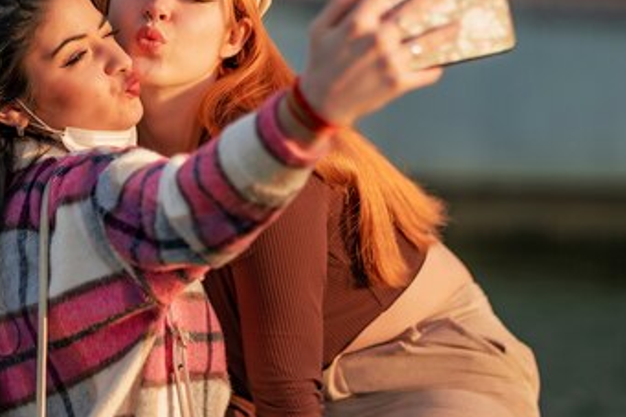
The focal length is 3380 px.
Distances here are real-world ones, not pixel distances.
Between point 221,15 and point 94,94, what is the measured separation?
2.03ft

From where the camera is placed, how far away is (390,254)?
5.18 metres

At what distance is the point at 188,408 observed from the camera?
14.1ft

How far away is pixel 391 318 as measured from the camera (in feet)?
17.5

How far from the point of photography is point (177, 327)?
171 inches

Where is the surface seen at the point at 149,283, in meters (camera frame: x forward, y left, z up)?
(4.10, 0.20, -0.09)

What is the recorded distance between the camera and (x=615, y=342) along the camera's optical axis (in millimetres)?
15843

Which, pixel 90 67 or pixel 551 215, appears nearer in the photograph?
pixel 90 67

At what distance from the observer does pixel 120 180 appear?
4.08m

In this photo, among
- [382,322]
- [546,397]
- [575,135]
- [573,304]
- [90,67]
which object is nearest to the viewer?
[90,67]

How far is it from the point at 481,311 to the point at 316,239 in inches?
32.9

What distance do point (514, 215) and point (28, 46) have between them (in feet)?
51.4

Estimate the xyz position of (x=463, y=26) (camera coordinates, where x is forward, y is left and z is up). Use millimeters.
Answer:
(3809, -170, 205)

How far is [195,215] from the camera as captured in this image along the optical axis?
12.8 feet

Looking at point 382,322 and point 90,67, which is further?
point 382,322

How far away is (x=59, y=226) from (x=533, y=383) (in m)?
1.60

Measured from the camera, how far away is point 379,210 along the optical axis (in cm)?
512

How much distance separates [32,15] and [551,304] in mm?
12652

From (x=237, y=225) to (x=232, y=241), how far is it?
0.03 metres

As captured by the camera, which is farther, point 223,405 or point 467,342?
point 467,342

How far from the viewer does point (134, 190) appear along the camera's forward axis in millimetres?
4022

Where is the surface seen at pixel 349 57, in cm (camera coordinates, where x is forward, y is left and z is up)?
(371, -4, 17)

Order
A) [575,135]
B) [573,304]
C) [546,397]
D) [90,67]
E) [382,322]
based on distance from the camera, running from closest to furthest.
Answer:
[90,67]
[382,322]
[546,397]
[573,304]
[575,135]
